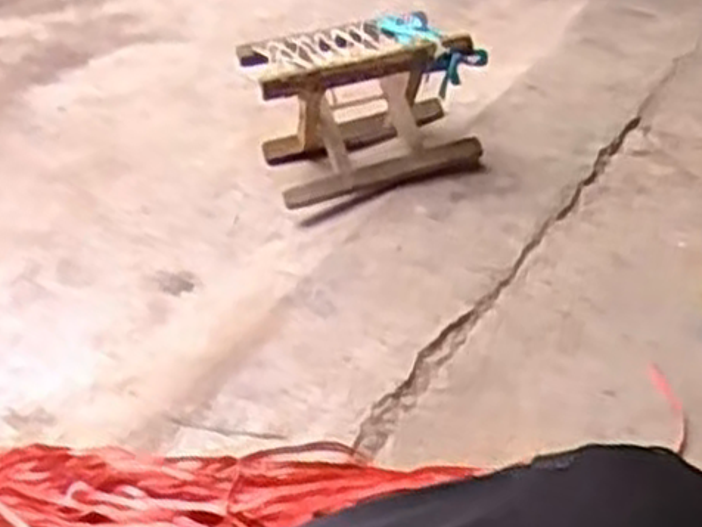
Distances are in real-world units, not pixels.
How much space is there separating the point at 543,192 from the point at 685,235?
186mm

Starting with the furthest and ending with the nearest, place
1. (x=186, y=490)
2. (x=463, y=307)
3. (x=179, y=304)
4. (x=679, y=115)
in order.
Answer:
(x=679, y=115) > (x=179, y=304) > (x=463, y=307) > (x=186, y=490)

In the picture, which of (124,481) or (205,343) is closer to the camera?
(124,481)

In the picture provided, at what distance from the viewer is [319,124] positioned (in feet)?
5.13

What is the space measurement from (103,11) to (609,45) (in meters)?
1.28

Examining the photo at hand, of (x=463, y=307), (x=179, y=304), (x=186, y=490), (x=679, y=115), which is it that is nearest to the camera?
(x=186, y=490)

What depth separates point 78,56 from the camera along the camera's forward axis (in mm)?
2320

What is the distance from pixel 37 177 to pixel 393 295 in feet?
2.47

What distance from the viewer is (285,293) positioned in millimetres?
1224

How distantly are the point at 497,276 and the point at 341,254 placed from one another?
0.20m

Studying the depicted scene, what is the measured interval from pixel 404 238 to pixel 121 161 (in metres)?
0.61

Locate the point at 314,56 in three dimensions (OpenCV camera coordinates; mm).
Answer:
(-52, -299, 1578)

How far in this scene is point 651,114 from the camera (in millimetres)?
1508

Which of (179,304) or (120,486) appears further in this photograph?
(179,304)

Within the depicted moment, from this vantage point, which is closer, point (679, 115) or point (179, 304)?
point (179, 304)

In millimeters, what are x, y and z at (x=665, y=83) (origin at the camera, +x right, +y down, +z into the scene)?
(456, -260, 1573)

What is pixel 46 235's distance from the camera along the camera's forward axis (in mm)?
1525

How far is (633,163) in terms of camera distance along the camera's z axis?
1380 mm

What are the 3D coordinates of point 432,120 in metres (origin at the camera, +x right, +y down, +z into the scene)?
(0.121, -0.212, 1.613)

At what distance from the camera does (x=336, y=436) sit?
3.323 ft

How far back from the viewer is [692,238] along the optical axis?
1223 millimetres

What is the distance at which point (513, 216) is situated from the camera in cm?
130.5

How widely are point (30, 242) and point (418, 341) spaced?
668 mm
